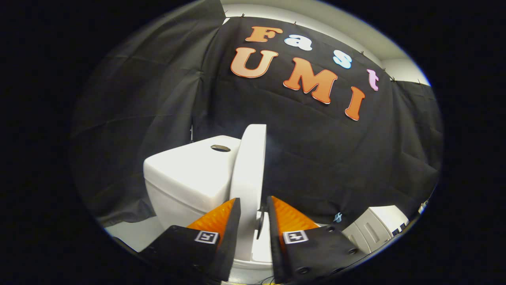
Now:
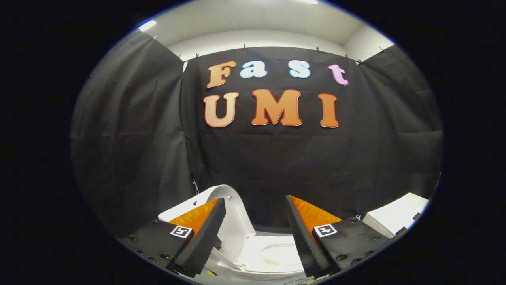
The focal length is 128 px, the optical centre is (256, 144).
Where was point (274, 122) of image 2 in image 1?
[305, 91]
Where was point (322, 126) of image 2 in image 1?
[345, 113]
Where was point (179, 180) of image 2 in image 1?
[176, 123]
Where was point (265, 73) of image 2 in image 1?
[309, 48]
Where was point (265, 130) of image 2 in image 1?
[294, 95]
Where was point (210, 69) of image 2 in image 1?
[254, 27]
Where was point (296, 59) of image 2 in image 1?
[342, 51]
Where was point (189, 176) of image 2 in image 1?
[188, 121]
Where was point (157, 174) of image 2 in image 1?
[153, 113]
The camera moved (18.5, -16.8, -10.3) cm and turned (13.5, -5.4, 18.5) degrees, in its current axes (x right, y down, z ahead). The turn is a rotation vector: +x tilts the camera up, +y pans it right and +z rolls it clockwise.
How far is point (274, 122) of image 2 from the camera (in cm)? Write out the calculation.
In image 1: (305, 91)
Lens distortion: too large to triangulate
Estimated depth ≈ 106.6 cm
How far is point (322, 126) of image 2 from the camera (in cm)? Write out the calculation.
In image 1: (345, 113)
Lens distortion: too large to triangulate
Estimated depth ≈ 99.0 cm
